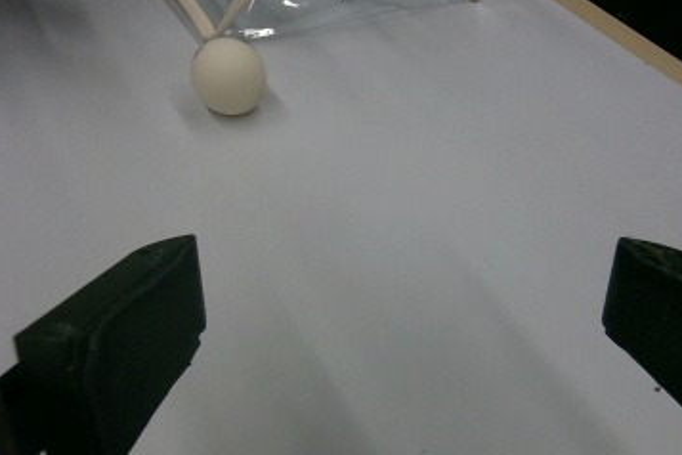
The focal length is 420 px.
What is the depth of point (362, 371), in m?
0.164
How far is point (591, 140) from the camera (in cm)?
27.9
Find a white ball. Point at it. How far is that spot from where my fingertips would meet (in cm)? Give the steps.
Where the fingertips would meet: at (400, 249), depth ≈ 11.2 cm
White ball: at (230, 77), depth ≈ 21.1 cm
Ahead = object depth - fingertip depth = 21.1 - 11.2 = 9.9 cm
Right of the fingertips ≈ -7.9 cm
Down from the fingertips ≈ -8.2 cm
Straight-line distance = √(ahead² + right² + down²) = √(9.9² + (-7.9)² + (-8.2)²) = 15.1 cm
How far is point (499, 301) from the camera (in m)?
0.194
